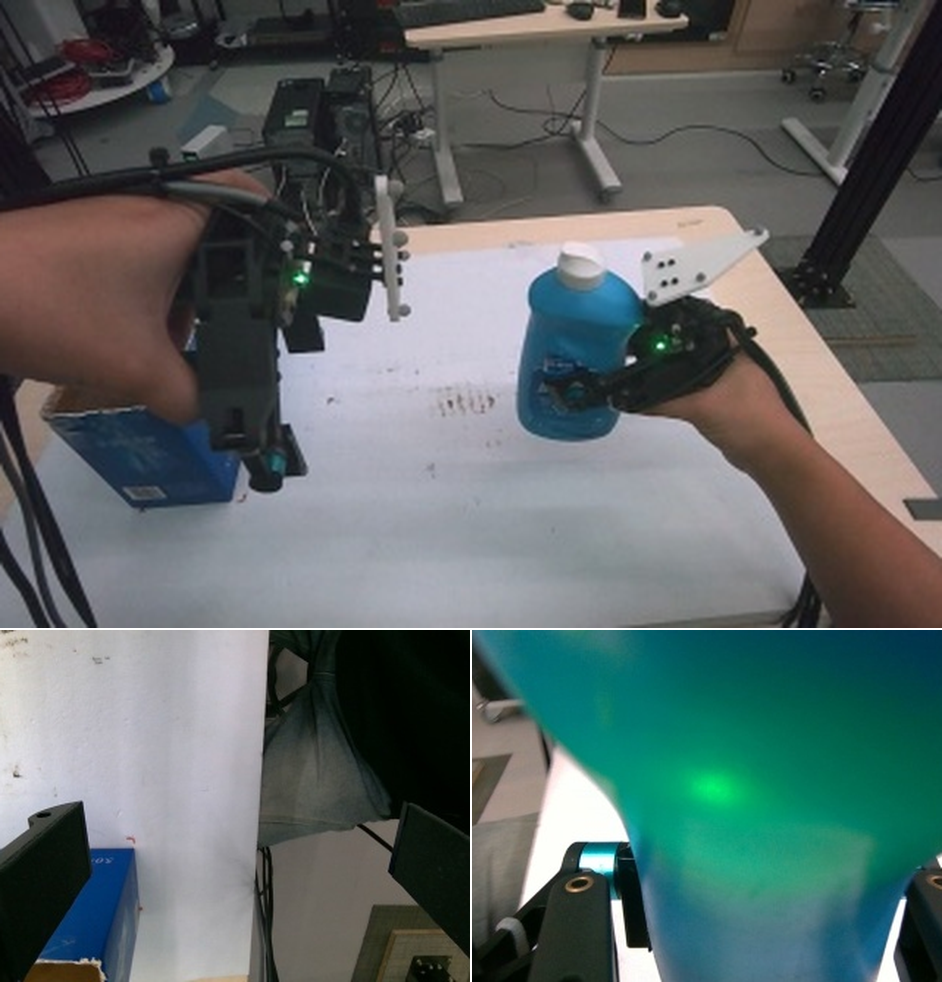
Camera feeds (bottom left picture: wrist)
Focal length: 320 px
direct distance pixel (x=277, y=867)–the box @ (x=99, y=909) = 92.5 cm
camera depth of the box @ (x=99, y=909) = 25.6 cm
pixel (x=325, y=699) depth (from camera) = 45.2 cm
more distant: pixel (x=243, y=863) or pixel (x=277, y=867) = Pixel (x=277, y=867)
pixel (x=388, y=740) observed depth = 39.3 cm
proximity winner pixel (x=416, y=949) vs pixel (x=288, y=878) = Pixel (x=288, y=878)
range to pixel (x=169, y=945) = 41.6 cm
